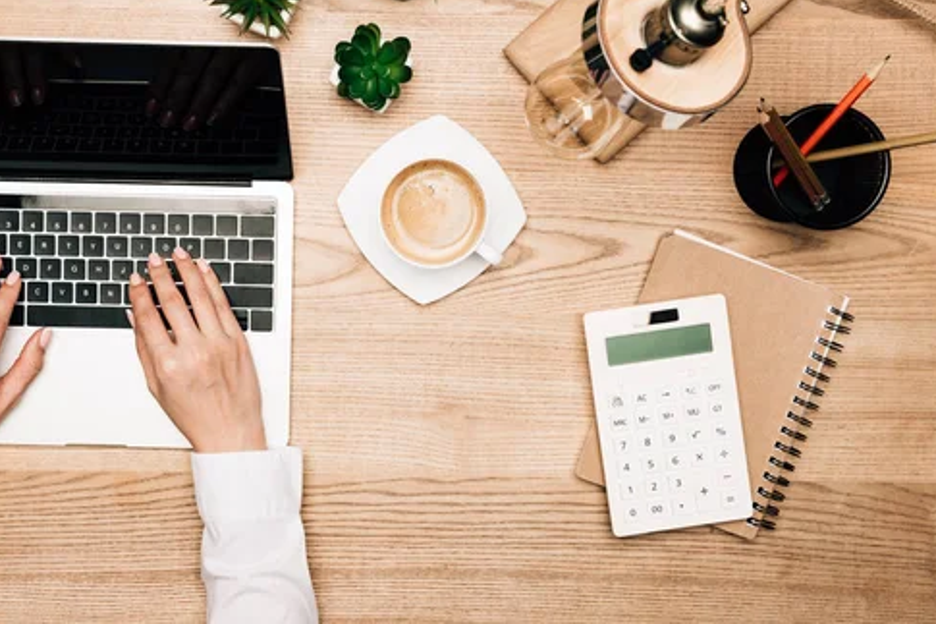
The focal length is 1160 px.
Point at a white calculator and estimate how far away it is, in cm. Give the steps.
Pixel: (668, 416)
Edges: (655, 304), (682, 526)
Span in pixels = √((682 − 655)² + (526 − 304)²) = 224 px
Actual span ≈ 16.9 cm
Depth = focal length × actual span / span in pixels = 1160 × 16.9 / 224 = 87.5 cm
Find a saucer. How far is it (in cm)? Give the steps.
Pixel: (392, 165)
Edges: (371, 263), (485, 149)
Span in pixels = √((485 − 371)² + (263 − 149)²) = 161 px
Actual span ≈ 12.2 cm
Depth = focal length × actual span / span in pixels = 1160 × 12.2 / 161 = 87.9 cm
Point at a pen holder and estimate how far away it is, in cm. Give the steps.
Pixel: (834, 174)
Edges: (736, 178), (890, 165)
Span in pixels = √((890 − 736)² + (178 − 165)²) = 155 px
Actual span ≈ 11.4 cm
Depth = focal length × actual span / span in pixels = 1160 × 11.4 / 155 = 85.3 cm
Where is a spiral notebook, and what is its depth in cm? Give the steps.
Pixel: (761, 354)
Edges: (738, 254), (772, 528)
Span in pixels = √((772 − 738)² + (528 − 254)²) = 276 px
Actual span ≈ 21.0 cm
Depth = focal length × actual span / span in pixels = 1160 × 21.0 / 276 = 88.3 cm
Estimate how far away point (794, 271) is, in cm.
88.7
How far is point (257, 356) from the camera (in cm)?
87.0
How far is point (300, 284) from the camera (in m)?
0.882
